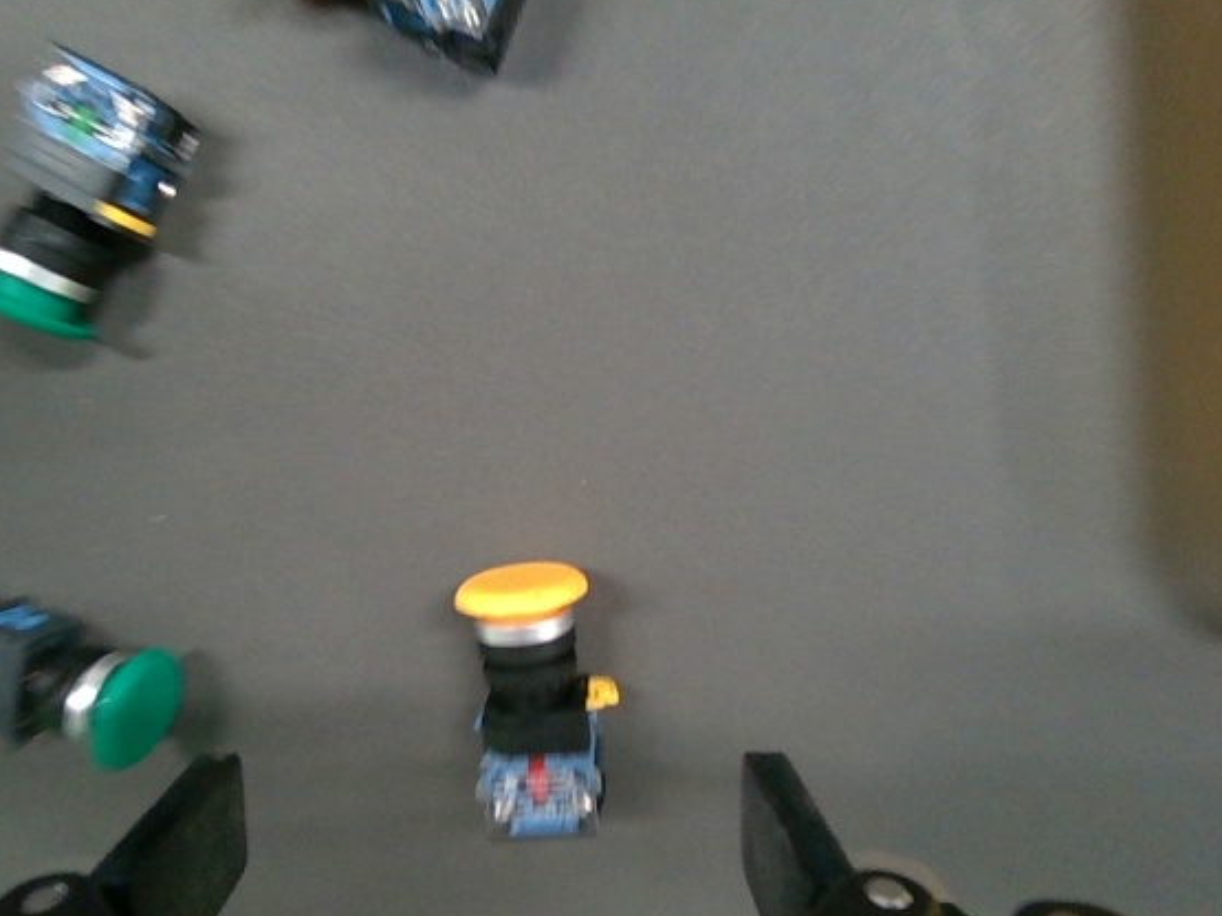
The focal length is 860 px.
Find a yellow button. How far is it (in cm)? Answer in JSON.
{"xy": [529, 591], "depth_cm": 24.7}
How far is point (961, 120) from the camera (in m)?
0.245
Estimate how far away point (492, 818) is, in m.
0.252
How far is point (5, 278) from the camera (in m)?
0.245
